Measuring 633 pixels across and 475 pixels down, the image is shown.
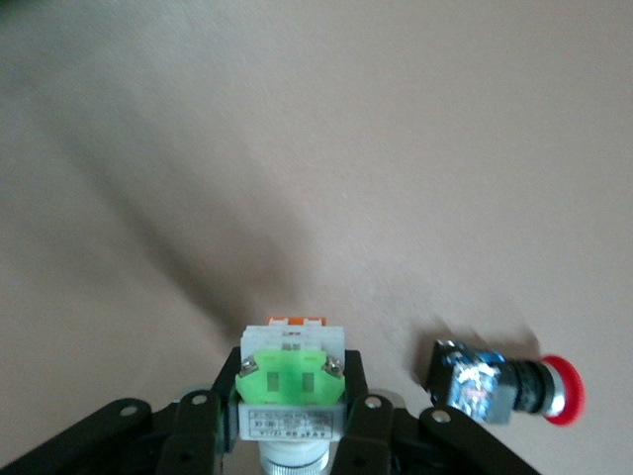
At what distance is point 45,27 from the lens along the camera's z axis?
166 millimetres

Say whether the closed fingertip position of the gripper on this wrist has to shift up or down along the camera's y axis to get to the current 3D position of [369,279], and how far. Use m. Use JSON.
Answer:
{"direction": "up", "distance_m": 0.042}

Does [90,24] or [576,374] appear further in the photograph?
[576,374]

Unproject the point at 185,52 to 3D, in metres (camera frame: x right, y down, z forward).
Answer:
(-0.062, -0.087, 0.175)

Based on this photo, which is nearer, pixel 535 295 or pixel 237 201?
pixel 237 201

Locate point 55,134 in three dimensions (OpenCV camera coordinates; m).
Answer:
(-0.121, -0.049, 0.175)

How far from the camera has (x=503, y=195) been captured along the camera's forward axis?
21.2 cm

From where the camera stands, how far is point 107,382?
7.95 inches

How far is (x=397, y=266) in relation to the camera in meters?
0.21

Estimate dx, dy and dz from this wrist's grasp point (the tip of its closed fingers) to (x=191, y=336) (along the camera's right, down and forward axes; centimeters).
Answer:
(-5.8, -1.2, 3.9)

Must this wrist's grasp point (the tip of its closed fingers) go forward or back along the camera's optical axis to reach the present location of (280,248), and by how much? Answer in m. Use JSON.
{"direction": "forward", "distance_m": 0.036}

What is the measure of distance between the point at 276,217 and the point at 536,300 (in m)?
0.16

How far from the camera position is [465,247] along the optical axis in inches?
8.46

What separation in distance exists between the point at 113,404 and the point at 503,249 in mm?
202

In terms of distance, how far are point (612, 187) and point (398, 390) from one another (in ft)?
0.56

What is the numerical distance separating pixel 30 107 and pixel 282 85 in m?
0.11

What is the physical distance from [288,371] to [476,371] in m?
0.12

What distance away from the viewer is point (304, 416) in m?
0.13

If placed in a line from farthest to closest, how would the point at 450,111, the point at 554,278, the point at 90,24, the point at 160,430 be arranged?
the point at 554,278, the point at 450,111, the point at 90,24, the point at 160,430

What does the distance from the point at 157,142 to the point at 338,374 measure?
0.443 ft

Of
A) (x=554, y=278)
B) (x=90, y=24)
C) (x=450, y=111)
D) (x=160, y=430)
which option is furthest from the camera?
(x=554, y=278)

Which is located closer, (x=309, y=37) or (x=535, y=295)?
(x=309, y=37)

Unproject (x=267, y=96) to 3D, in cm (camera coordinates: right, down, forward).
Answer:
(-2.5, -7.0, 18.4)

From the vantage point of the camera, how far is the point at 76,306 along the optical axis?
0.19m

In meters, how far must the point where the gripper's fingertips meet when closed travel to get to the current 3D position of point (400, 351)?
0.08

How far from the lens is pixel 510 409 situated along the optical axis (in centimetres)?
20.5

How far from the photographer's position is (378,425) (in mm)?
105
